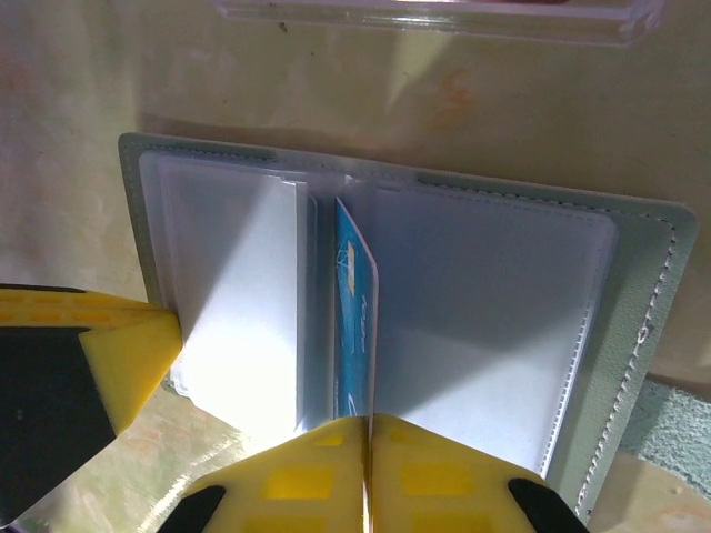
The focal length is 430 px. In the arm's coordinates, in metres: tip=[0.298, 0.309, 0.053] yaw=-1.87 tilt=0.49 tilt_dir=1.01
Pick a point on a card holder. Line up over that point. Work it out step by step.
Card holder: pixel (639, 334)
Where the gripper would land: (425, 356)
Offset right in the image: about 0.051 m
Offset up in the image: about 0.017 m
Image right, in the arm's axes = (cos(yaw), sin(yaw)) = (cos(-1.87), sin(-1.87)) = (-0.295, -0.956)
Image up, in the arm's axes = (-sin(yaw), cos(yaw)) = (0.956, -0.295)
Move = offset right * image right + offset up * image up = 0.051 * (-0.295, -0.956) + 0.017 * (0.956, -0.295) = (0.001, -0.054) m
New position = tip + move = (0.298, 0.309) + (0.001, -0.054) = (0.299, 0.255) m
Distance to move = sqrt(0.001^2 + (-0.054)^2) = 0.054 m
Lined up already (within 0.02 m)? 0.054 >= 0.02, so no
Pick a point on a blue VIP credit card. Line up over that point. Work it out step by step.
Blue VIP credit card: pixel (356, 322)
Where the gripper would land: (425, 356)
Offset right in the image: about -0.011 m
Offset up in the image: about 0.018 m
Image right, in the arm's axes = (cos(yaw), sin(yaw)) = (cos(-1.87), sin(-1.87)) = (-0.295, -0.956)
Image up, in the arm's axes = (-sin(yaw), cos(yaw)) = (0.956, -0.295)
Move = offset right * image right + offset up * image up = -0.011 * (-0.295, -0.956) + 0.018 * (0.956, -0.295) = (0.020, 0.005) m
New position = tip + move = (0.298, 0.309) + (0.020, 0.005) = (0.318, 0.314) m
Distance to move = sqrt(0.020^2 + 0.005^2) = 0.021 m
Lined up already (within 0.02 m)? 0.021 >= 0.02, so no
